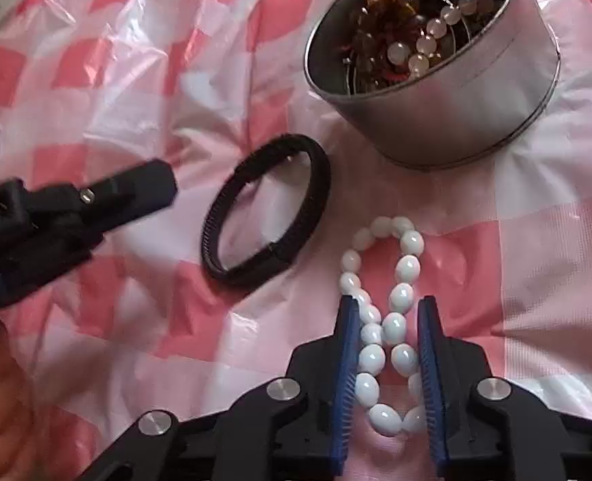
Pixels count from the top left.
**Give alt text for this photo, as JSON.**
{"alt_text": "Black gripper jaws around a string of white beads on a checked cloth, near a black bracelet and a metal tin of beads"}

**What is the distance between the camera and the round metal tin at pixel <455, 113>?**
12.3 centimeters

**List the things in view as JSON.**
["white bead bracelet", "black bracelet", "metal tin with beads", "checked tablecloth", "black gripper jaws"]

**what's the real distance the round metal tin at pixel <455, 113> to the spot at <283, 431>**
10.6 centimeters

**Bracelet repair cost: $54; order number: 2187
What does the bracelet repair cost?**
The bracelet repair costs $54.

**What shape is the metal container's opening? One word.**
Round

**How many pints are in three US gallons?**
There are 24 US pints in three US gallons.

